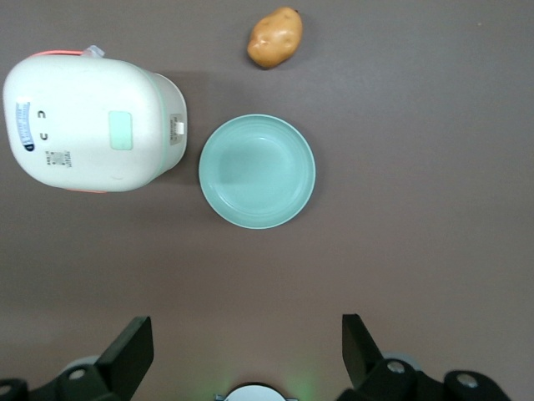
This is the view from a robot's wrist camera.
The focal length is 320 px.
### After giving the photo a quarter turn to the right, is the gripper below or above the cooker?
below

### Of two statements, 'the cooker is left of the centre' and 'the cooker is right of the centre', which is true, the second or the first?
the first

